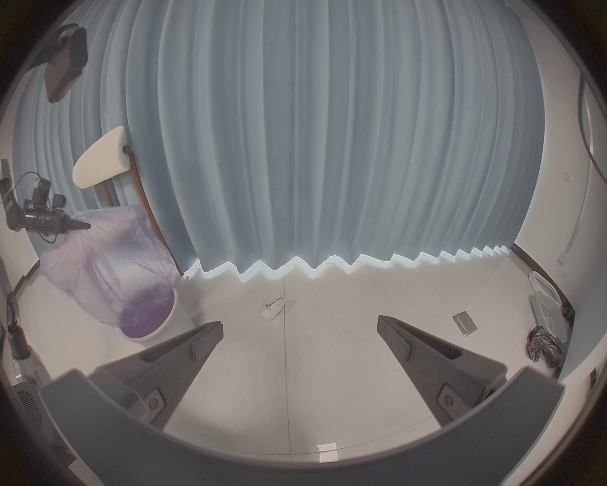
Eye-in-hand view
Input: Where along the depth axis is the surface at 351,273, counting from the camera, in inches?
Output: Looking through the camera, the surface at 351,273 is about 32.7 inches away.
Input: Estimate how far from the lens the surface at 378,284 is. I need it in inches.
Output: Relative to the camera, the surface at 378,284 sits at a depth of 29.7 inches.
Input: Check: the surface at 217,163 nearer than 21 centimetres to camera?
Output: No
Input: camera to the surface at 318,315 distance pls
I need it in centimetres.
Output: Looking through the camera, the surface at 318,315 is about 63.4 centimetres away.
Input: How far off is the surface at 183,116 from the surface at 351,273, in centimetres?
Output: The surface at 183,116 lies at a distance from the surface at 351,273 of about 102.6 centimetres.
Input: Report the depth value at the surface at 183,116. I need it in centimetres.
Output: In this image, the depth of the surface at 183,116 is roughly 43.3 centimetres.
